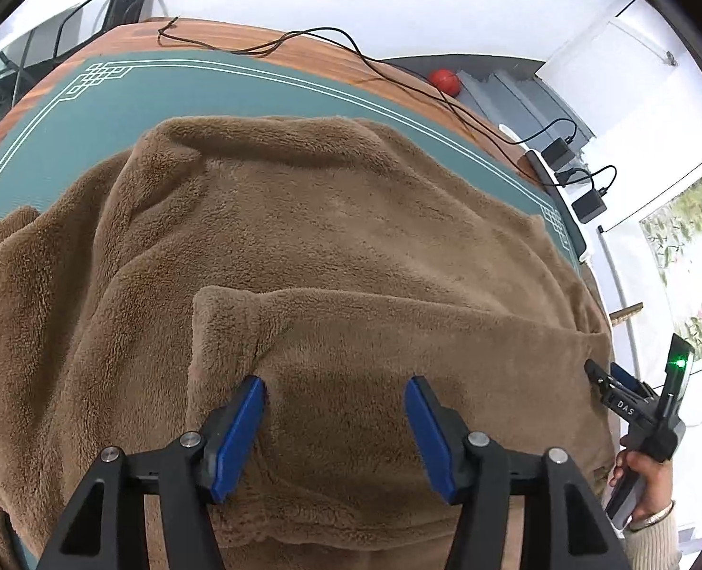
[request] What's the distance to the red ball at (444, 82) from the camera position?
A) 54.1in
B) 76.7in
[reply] A)
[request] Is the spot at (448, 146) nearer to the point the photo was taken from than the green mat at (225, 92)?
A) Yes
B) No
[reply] B)
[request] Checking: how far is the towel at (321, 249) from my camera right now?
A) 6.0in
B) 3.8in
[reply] A)
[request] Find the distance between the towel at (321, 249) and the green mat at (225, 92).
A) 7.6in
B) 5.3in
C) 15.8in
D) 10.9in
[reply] A)
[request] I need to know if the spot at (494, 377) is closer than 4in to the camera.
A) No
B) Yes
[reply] A)
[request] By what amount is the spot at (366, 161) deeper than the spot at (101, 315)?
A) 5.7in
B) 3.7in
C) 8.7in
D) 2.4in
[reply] B)
